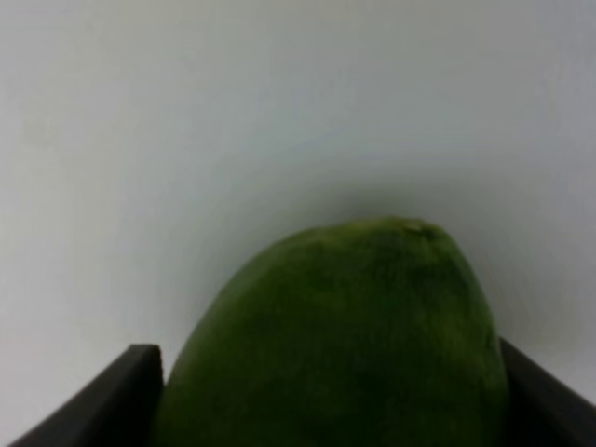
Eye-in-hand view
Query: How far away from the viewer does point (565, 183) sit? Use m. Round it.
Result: 0.14 m
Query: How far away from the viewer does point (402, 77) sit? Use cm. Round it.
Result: 14 cm
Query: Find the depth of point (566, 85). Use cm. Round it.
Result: 13 cm
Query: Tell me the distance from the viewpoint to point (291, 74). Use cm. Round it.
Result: 14 cm
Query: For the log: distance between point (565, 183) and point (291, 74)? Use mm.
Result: 71 mm
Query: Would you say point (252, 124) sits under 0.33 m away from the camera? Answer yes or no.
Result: yes
